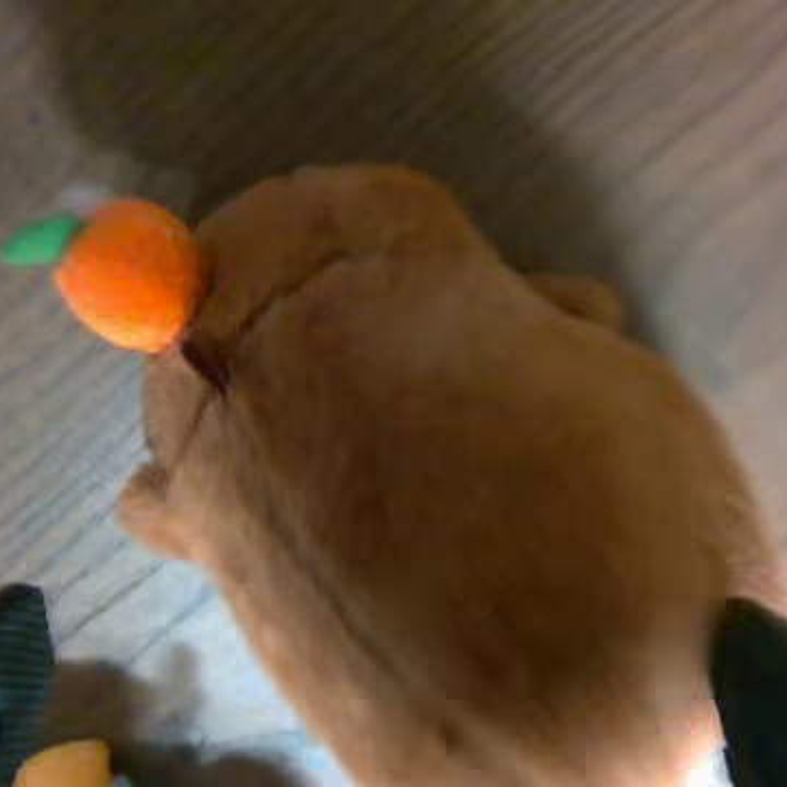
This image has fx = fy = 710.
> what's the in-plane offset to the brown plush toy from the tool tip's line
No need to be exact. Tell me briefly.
Jog 9mm to the right and 25mm up.
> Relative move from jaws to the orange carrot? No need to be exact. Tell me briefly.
31mm to the left, 47mm up and 18mm forward.
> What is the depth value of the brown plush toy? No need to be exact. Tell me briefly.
Roughly 86mm.
